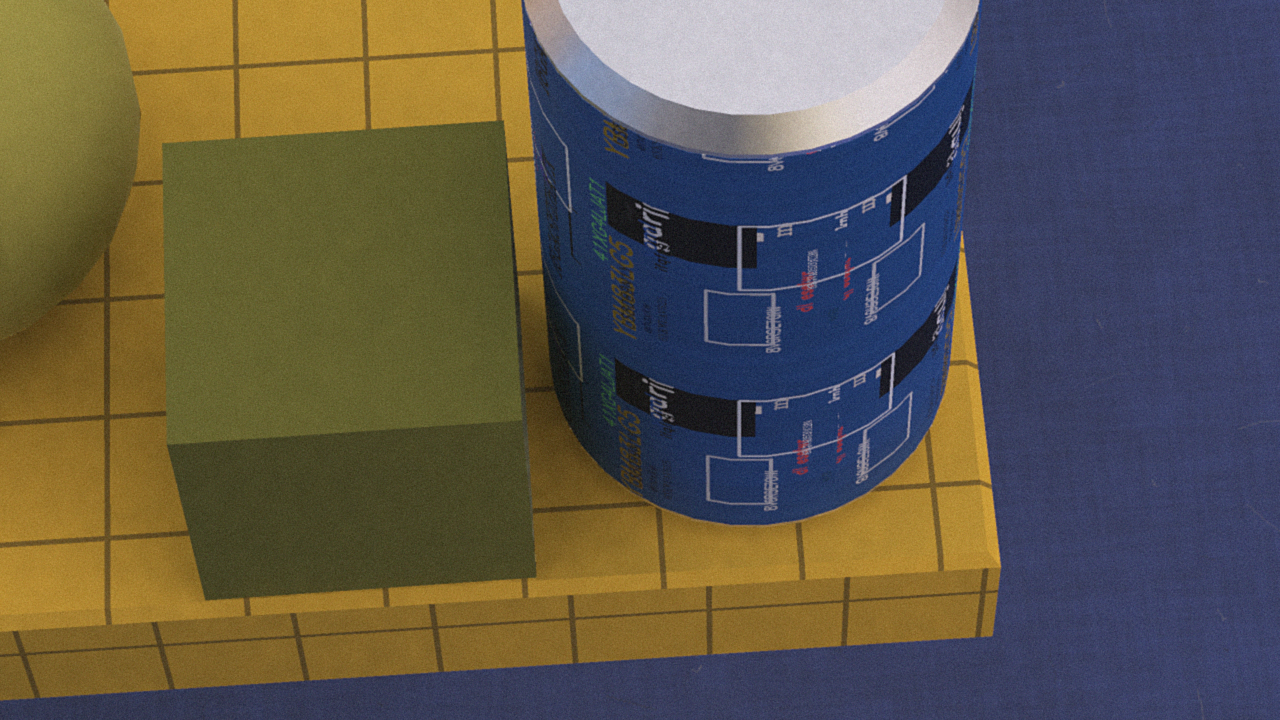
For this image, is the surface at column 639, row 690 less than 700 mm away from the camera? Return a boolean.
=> False
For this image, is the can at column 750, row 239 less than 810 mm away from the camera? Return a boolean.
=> True
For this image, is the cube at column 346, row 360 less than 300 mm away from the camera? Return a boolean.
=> False
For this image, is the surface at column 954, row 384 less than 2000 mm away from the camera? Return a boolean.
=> True
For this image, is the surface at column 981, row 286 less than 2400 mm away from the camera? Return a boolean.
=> True
